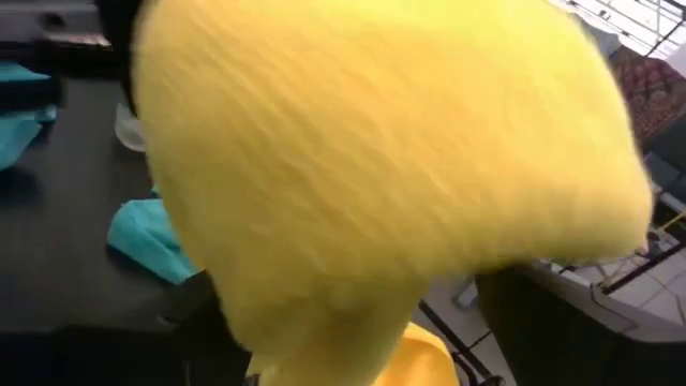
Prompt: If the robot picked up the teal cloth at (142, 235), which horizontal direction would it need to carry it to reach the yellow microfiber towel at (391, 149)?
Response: right

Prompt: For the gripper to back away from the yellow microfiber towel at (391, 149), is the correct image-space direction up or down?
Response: down

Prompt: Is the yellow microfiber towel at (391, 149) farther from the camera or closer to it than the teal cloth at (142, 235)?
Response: closer

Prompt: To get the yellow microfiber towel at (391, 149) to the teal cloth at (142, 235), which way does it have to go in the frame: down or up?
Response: down

